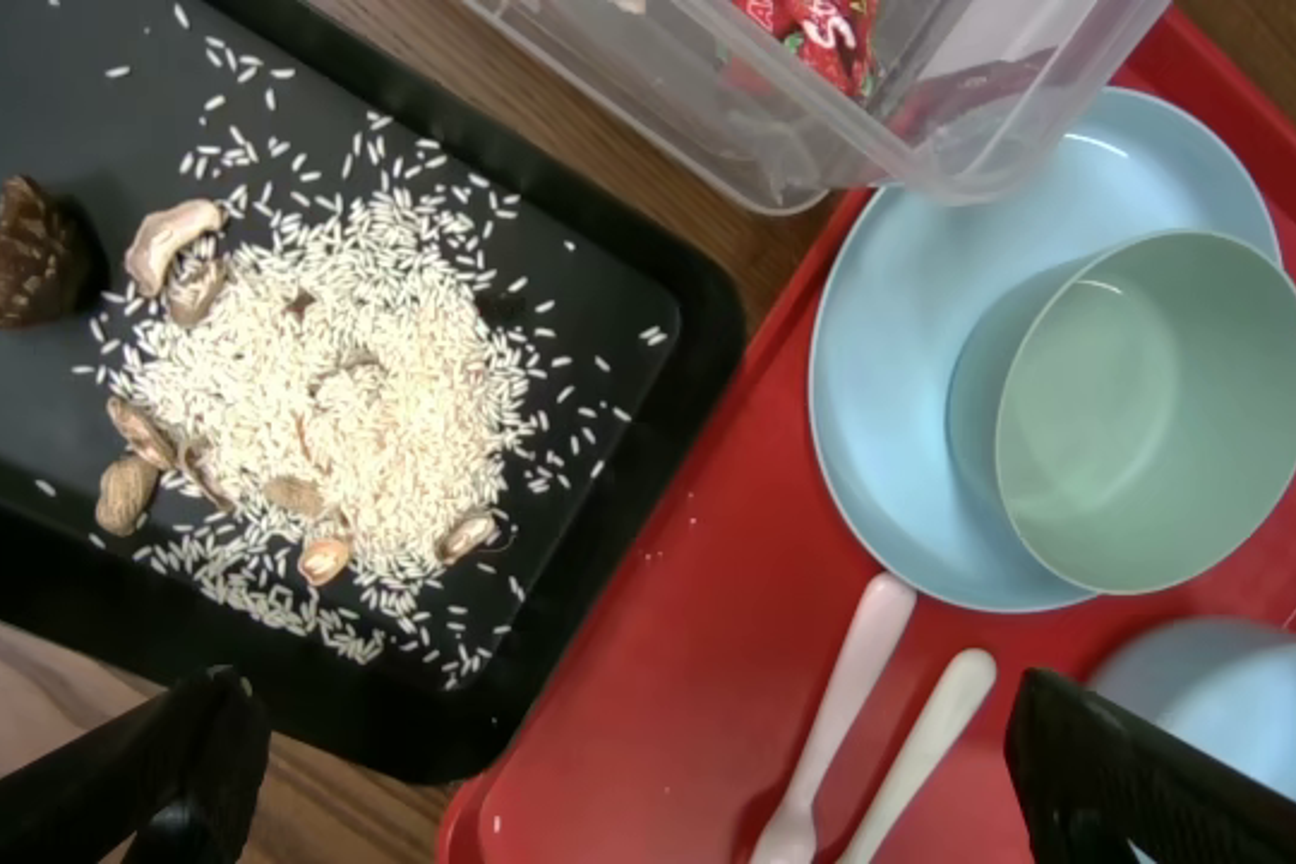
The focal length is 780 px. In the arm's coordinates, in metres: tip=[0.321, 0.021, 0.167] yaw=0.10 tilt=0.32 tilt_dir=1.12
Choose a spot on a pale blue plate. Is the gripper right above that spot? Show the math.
Pale blue plate: at (1146, 176)
Going straight down, the gripper lands at: (545, 439)
Offset right in the image ≈ 0.213 m
Offset up in the image ≈ 0.092 m
Image right, in the arm's axes = (cos(yaw), sin(yaw)) = (cos(0.10), sin(0.10)) = (0.995, 0.100)
Image up, in the arm's axes = (-sin(yaw), cos(yaw)) = (-0.100, 0.995)
Move = offset right × image right + offset up × image up = 0.213 × (0.995, 0.100) + 0.092 × (-0.100, 0.995) = (0.203, 0.113) m
New position = tip + move = (0.321, 0.021) + (0.203, 0.113) = (0.524, 0.134) m
Distance to move = √(0.203² + 0.113²) = 0.232 m
Lined up (within 0.02 m)? 0.232 ≥ 0.02, so no
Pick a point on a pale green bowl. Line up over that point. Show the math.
Pale green bowl: at (1134, 387)
Going straight down, the gripper lands at: (545, 439)
Offset right in the image ≈ 0.225 m
Offset up in the image ≈ 0.016 m
Image right, in the arm's axes = (cos(yaw), sin(yaw)) = (cos(0.10), sin(0.10)) = (0.995, 0.100)
Image up, in the arm's axes = (-sin(yaw), cos(yaw)) = (-0.100, 0.995)
Move = offset right × image right + offset up × image up = 0.225 × (0.995, 0.100) + 0.016 × (-0.100, 0.995) = (0.222, 0.038) m
New position = tip + move = (0.321, 0.021) + (0.222, 0.038) = (0.543, 0.059) m
Distance to move = √(0.222² + 0.038²) = 0.225 m
Lined up already (within 0.02 m)? 0.225 ≥ 0.02, so no
